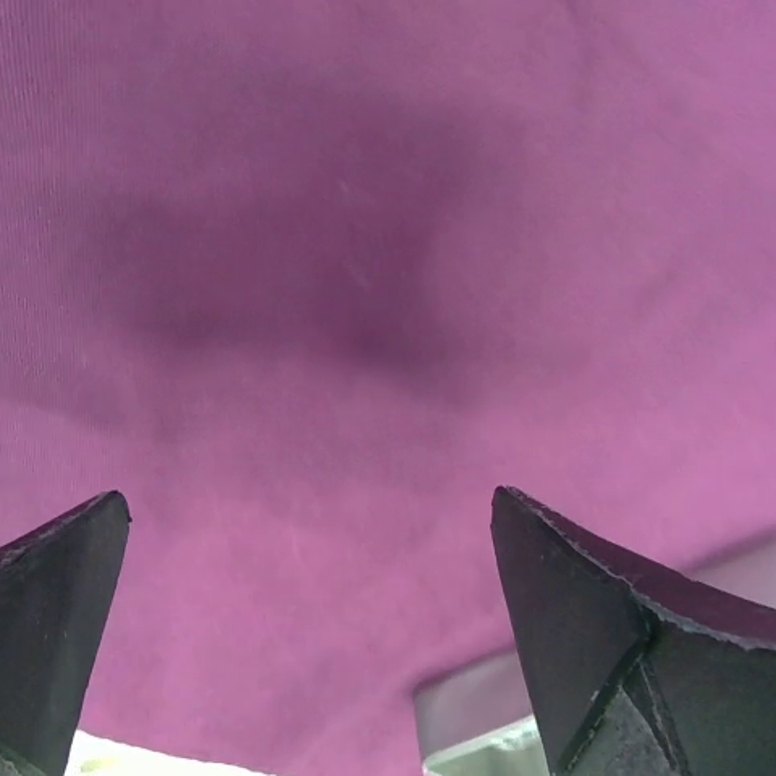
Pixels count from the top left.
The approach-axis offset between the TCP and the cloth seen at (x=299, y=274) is 0.03 m.
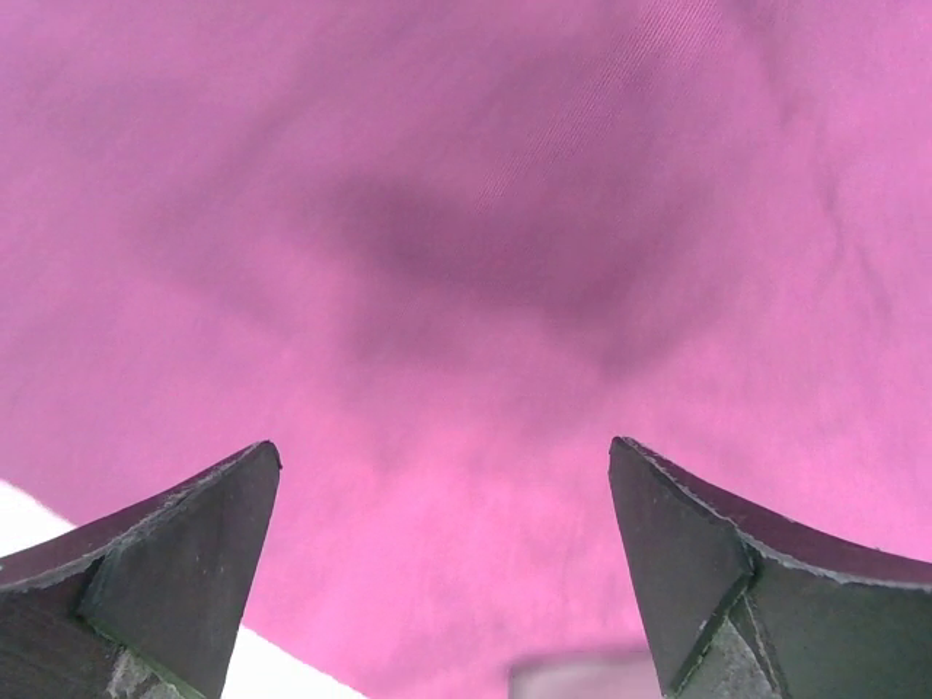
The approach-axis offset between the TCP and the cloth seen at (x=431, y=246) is 0.05 m.
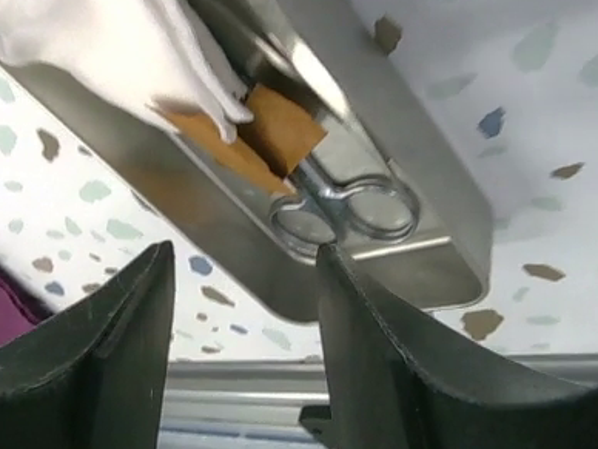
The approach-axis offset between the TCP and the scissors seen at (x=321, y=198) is 0.05 m.
